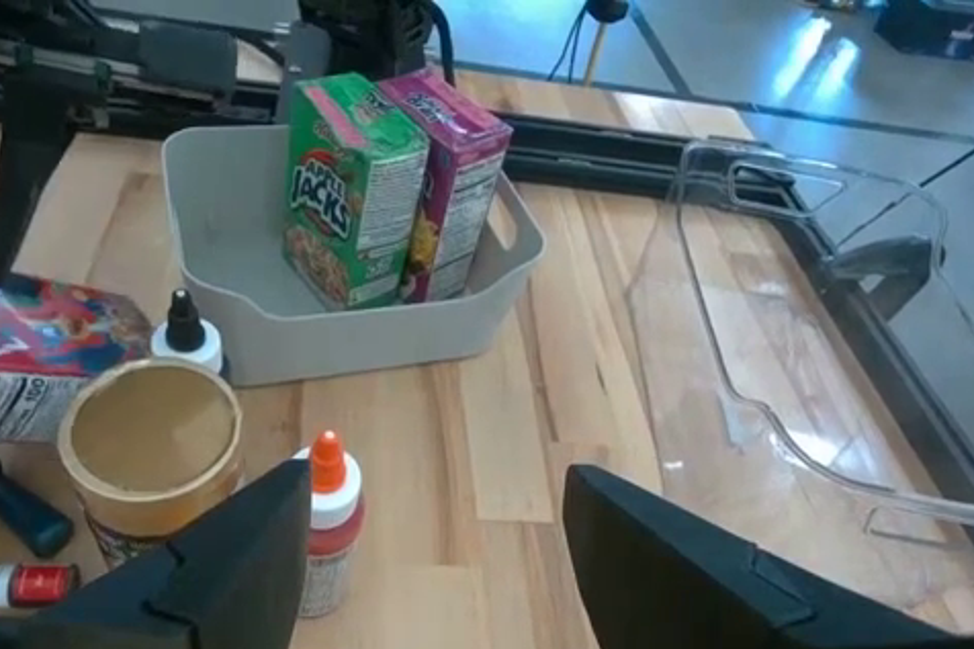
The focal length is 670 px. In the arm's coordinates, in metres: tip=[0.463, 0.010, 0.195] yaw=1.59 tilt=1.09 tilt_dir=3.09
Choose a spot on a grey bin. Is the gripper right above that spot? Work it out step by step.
Grey bin: at (287, 340)
Going straight down, the gripper lands: below the picture
Gap right in the picture ≈ -0.042 m
Gap up in the picture ≈ 0.189 m
Picture right, in the arm's axes = (cos(yaw), sin(yaw)) = (cos(1.59), sin(1.59)) = (-0.019, 1.000)
Picture up, in the arm's axes = (-sin(yaw), cos(yaw)) = (-1.000, -0.019)
Move = gap right * picture right + gap up * picture up = -0.042 * (-0.019, 1.000) + 0.189 * (-1.000, -0.019) = (-0.188, -0.046) m
Target = tip + move = (0.463, 0.010) + (-0.188, -0.046) = (0.275, -0.036) m
Length of the move = sqrt((-0.188)^2 + (-0.046)^2) = 0.194 m
Lined up (within 0.02 m)? 0.194 >= 0.02, so no
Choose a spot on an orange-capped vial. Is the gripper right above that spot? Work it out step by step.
Orange-capped vial: at (334, 467)
Going straight down, the gripper lands: below the picture
Gap right in the picture ≈ -0.016 m
Gap up in the picture ≈ 0.067 m
Picture right, in the arm's axes = (cos(yaw), sin(yaw)) = (cos(1.59), sin(1.59)) = (-0.019, 1.000)
Picture up, in the arm's axes = (-sin(yaw), cos(yaw)) = (-1.000, -0.019)
Move = gap right * picture right + gap up * picture up = -0.016 * (-0.019, 1.000) + 0.067 * (-1.000, -0.019) = (-0.067, -0.017) m
Target = tip + move = (0.463, 0.010) + (-0.067, -0.017) = (0.396, -0.007) m
Length of the move = sqrt((-0.067)^2 + (-0.017)^2) = 0.069 m
Lined up (within 0.02 m)? 0.069 >= 0.02, so no
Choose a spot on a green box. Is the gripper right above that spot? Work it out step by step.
Green box: at (357, 164)
Going straight down, the gripper lands: below the picture
Gap right in the picture ≈ -0.015 m
Gap up in the picture ≈ 0.240 m
Picture right, in the arm's axes = (cos(yaw), sin(yaw)) = (cos(1.59), sin(1.59)) = (-0.019, 1.000)
Picture up, in the arm's axes = (-sin(yaw), cos(yaw)) = (-1.000, -0.019)
Move = gap right * picture right + gap up * picture up = -0.015 * (-0.019, 1.000) + 0.240 * (-1.000, -0.019) = (-0.240, -0.020) m
Target = tip + move = (0.463, 0.010) + (-0.240, -0.020) = (0.223, -0.010) m
Length of the move = sqrt((-0.240)^2 + (-0.020)^2) = 0.241 m
Lined up (within 0.02 m)? 0.241 >= 0.02, so no
